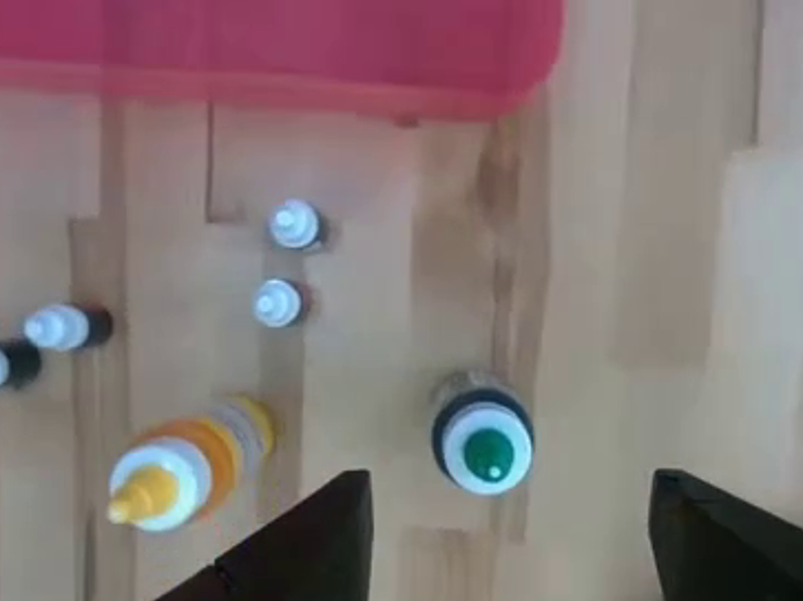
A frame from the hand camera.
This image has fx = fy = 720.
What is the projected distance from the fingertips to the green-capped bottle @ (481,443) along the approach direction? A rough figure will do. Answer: 0.10m
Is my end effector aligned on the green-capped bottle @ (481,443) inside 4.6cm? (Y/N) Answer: Y
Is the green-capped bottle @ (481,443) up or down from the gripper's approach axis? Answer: down
